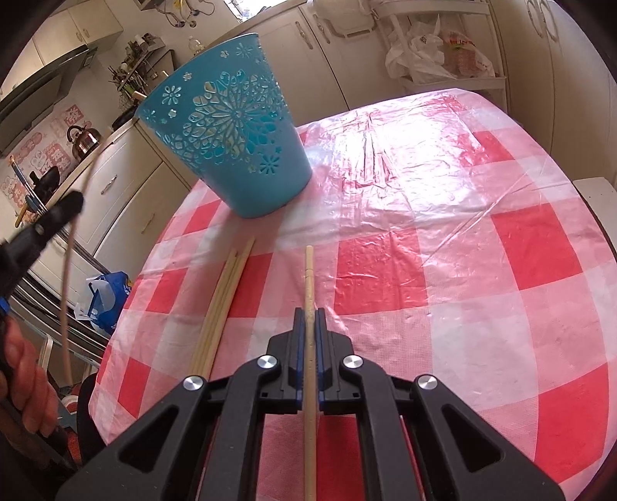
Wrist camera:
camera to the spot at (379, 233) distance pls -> 15.6 cm
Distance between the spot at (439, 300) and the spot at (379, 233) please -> 6.3 cm
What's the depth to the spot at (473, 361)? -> 8.4 cm
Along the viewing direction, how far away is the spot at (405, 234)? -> 14.6 cm
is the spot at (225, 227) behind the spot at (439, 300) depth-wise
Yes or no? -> yes
